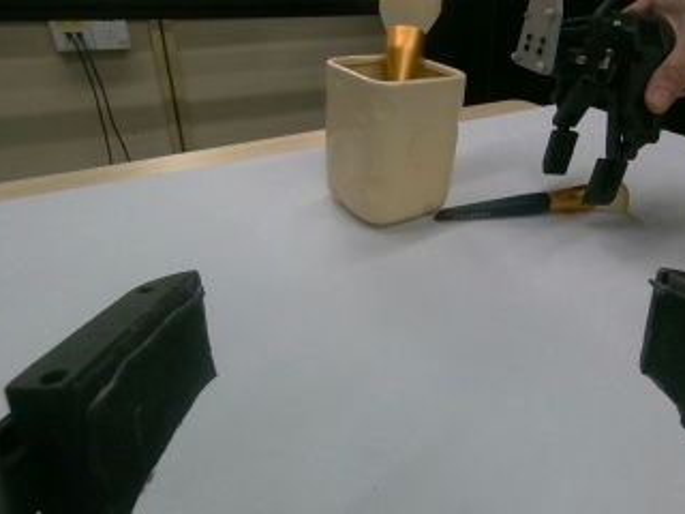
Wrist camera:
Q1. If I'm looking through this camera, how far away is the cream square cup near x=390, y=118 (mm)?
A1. 303 mm

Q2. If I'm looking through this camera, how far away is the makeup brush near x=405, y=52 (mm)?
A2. 346 mm

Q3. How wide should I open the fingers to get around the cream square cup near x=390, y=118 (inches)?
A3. 3.9 in

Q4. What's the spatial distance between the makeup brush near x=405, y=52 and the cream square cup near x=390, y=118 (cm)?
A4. 7.7 cm

